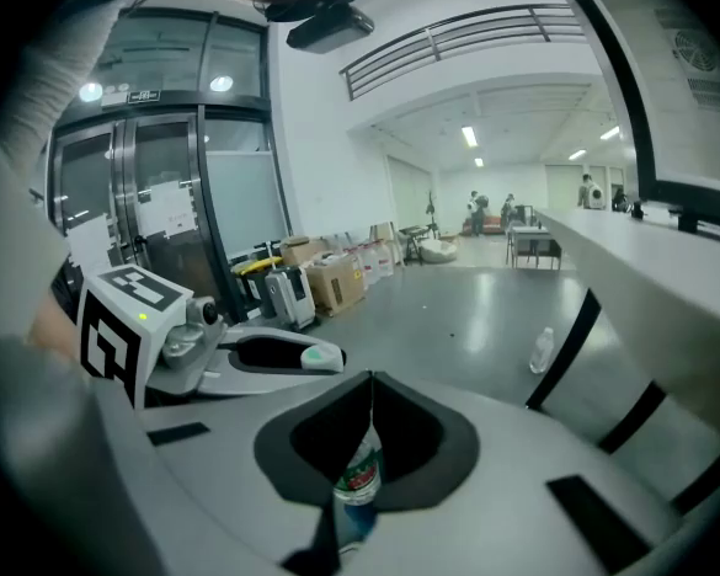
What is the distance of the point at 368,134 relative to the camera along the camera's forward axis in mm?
2881

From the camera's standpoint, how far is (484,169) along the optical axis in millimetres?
4454

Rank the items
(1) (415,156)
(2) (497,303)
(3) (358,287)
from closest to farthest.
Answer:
1. (2) (497,303)
2. (3) (358,287)
3. (1) (415,156)

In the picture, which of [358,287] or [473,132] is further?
[473,132]

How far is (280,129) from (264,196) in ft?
2.900

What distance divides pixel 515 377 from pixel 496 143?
5418 mm

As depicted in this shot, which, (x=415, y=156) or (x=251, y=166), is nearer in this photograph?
(x=251, y=166)

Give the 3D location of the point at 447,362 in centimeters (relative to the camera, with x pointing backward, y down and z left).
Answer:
(-90.1, 40.7, -46.5)

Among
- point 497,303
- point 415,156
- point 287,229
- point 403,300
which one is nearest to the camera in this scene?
point 497,303

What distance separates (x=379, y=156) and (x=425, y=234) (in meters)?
2.259

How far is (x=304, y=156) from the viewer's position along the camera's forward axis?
80.97 inches

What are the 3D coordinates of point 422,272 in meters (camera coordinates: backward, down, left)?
(-2.504, -0.215, -0.881)

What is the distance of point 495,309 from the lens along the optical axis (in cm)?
123.9

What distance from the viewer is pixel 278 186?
2.165 metres

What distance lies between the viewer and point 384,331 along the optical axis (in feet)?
4.369

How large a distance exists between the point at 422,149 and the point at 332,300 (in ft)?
15.810

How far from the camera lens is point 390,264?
2602mm

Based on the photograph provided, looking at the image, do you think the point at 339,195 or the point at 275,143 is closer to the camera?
the point at 275,143

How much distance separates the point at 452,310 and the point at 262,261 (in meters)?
1.903

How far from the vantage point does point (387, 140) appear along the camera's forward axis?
10.769 ft

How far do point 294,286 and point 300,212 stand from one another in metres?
1.210

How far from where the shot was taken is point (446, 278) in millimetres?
2095

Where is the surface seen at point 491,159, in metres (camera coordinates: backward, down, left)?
(-3.947, -3.769, -3.784)
